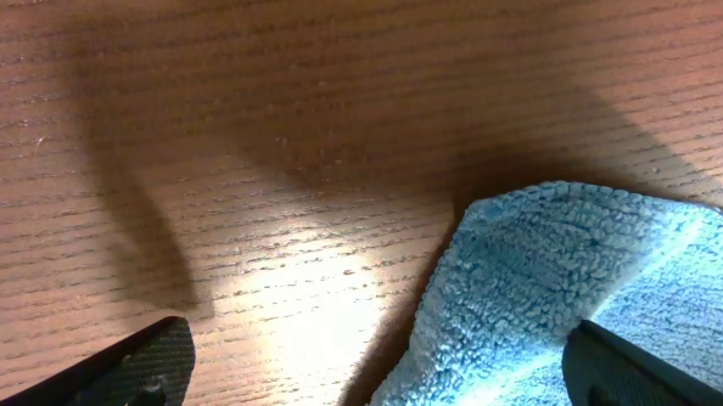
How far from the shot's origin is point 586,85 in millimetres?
99

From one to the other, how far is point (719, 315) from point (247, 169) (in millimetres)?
151

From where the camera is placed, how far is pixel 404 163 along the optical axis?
0.326 ft

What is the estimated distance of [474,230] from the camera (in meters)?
0.103

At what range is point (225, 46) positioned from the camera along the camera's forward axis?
3.33 inches

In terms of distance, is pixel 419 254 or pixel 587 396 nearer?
pixel 587 396

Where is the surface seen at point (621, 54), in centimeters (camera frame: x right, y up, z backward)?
(6.6, 3.8, -9.8)

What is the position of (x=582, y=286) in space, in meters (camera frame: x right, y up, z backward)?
(0.056, -0.021, -0.098)

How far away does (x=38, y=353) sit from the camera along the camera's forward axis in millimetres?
103

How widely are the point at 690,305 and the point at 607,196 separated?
0.056 meters

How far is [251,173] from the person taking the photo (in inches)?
3.73

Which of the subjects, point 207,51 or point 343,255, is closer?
point 207,51

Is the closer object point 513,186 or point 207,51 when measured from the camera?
point 207,51

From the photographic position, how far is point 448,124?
9.7 centimetres

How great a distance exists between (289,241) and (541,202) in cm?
6.6

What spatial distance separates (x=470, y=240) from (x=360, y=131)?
0.040 m

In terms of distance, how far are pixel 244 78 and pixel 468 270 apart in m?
0.072

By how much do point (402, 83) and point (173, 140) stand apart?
54mm

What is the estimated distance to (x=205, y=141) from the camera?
0.298 feet

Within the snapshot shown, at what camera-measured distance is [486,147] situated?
3.98 inches

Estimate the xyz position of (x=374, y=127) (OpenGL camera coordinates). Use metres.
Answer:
(0.003, 0.018, -0.095)
